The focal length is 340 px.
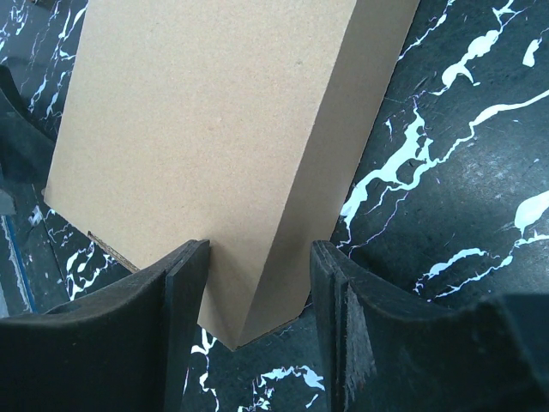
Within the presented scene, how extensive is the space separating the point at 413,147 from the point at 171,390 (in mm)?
145

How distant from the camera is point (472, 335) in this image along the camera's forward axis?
43 mm

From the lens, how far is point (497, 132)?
0.146 meters

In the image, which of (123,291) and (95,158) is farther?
(95,158)

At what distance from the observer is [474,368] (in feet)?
0.142

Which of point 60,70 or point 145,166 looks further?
point 60,70

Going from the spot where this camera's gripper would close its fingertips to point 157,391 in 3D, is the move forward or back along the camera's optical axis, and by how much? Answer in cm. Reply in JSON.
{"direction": "back", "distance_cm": 6.2}

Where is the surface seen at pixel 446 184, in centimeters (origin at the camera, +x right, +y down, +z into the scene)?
(8.0, -1.1, 15.6)

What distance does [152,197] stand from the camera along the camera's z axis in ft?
0.549

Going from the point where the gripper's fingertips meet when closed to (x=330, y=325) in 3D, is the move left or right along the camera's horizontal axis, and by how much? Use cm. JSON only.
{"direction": "right", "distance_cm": 2.7}

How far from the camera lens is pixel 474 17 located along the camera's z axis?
15.2cm

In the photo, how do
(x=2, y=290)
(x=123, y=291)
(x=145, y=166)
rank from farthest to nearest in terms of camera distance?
(x=2, y=290) → (x=145, y=166) → (x=123, y=291)

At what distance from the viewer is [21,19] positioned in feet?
1.320

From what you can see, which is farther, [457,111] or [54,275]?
[54,275]

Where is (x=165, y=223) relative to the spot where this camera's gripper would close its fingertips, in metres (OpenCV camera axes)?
(-0.044, -0.010, 0.013)

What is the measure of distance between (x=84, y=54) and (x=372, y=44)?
0.174 metres

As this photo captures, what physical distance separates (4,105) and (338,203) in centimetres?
29.2

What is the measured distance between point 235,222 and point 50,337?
0.097m

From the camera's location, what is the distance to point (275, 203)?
0.433ft

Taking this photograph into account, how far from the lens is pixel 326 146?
5.47 inches

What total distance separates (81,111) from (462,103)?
213 millimetres

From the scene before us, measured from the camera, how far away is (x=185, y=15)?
16.0 centimetres

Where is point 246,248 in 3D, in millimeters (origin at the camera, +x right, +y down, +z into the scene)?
(-12, 16, 138)

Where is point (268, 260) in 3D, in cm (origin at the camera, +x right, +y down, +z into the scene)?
(-0.3, 2.0, 13.5)

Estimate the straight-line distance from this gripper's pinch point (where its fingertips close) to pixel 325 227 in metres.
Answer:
0.040

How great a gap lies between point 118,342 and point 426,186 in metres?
0.145

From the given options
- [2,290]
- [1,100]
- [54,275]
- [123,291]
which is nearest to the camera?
[123,291]
